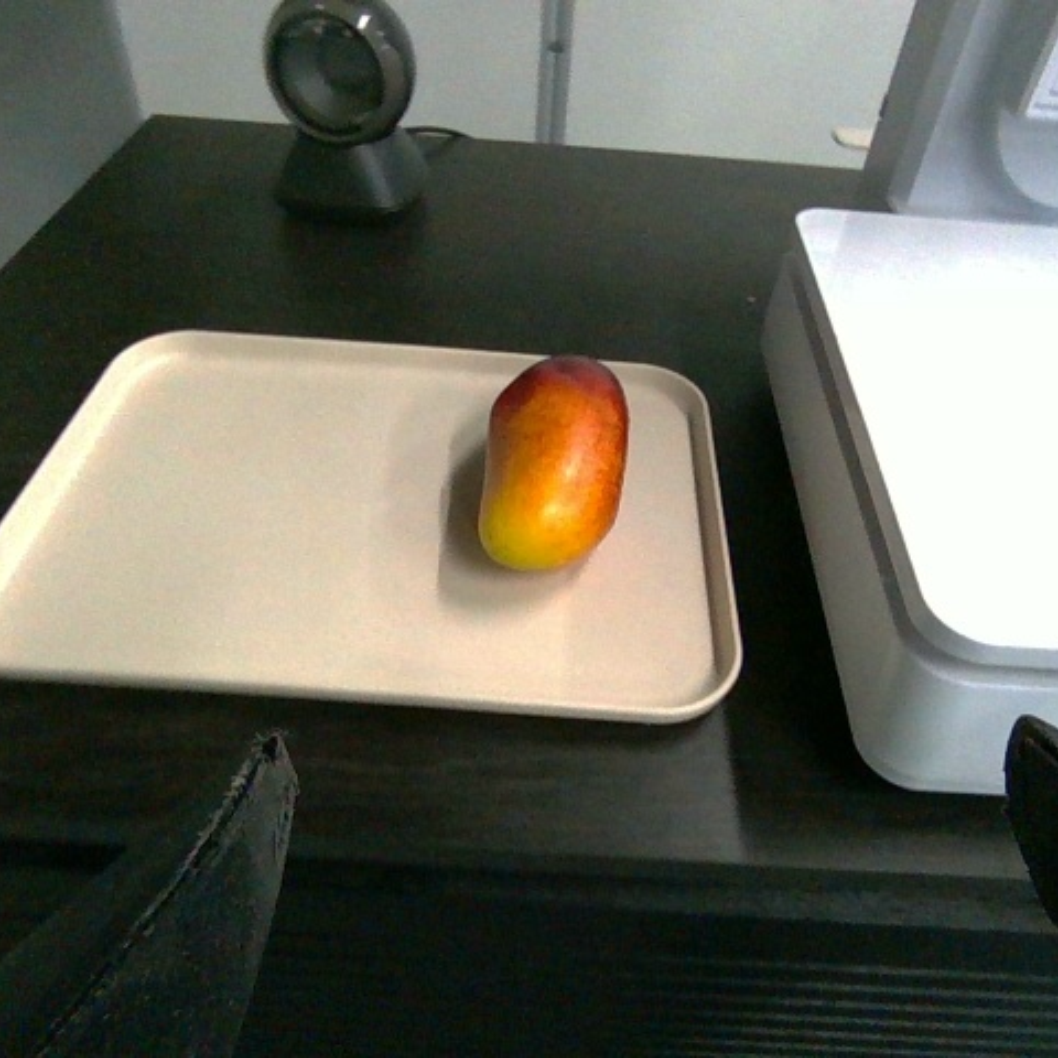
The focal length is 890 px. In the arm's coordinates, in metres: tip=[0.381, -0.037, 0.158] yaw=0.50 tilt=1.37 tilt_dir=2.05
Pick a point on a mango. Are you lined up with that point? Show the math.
Mango: at (556, 439)
Going straight down, the gripper lands: below the picture
Offset right in the picture: about -0.001 m
Offset up in the picture: about 0.234 m
Picture right, in the arm's axes = (cos(yaw), sin(yaw)) = (cos(0.50), sin(0.50)) = (0.878, 0.479)
Picture up, in the arm's axes = (-sin(yaw), cos(yaw)) = (-0.479, 0.878)
Move = offset right * picture right + offset up * picture up = -0.001 * (0.878, 0.479) + 0.234 * (-0.479, 0.878) = (-0.113, 0.205) m
Target = tip + move = (0.381, -0.037) + (-0.113, 0.205) = (0.268, 0.168) m
Distance to move = sqrt((-0.113)^2 + 0.205^2) = 0.234 m
Lined up (within 0.02 m)? 0.234 >= 0.02, so no
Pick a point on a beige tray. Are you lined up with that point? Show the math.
Beige tray: at (247, 519)
Going straight down, the gripper lands: below the picture
Offset right in the picture: about -0.132 m
Offset up in the picture: about 0.238 m
Picture right, in the arm's axes = (cos(yaw), sin(yaw)) = (cos(0.50), sin(0.50)) = (0.878, 0.479)
Picture up, in the arm's axes = (-sin(yaw), cos(yaw)) = (-0.479, 0.878)
Move = offset right * picture right + offset up * picture up = -0.132 * (0.878, 0.479) + 0.238 * (-0.479, 0.878) = (-0.230, 0.146) m
Target = tip + move = (0.381, -0.037) + (-0.230, 0.146) = (0.151, 0.109) m
Distance to move = sqrt((-0.230)^2 + 0.146^2) = 0.272 m
Lined up (within 0.02 m)? 0.272 >= 0.02, so no
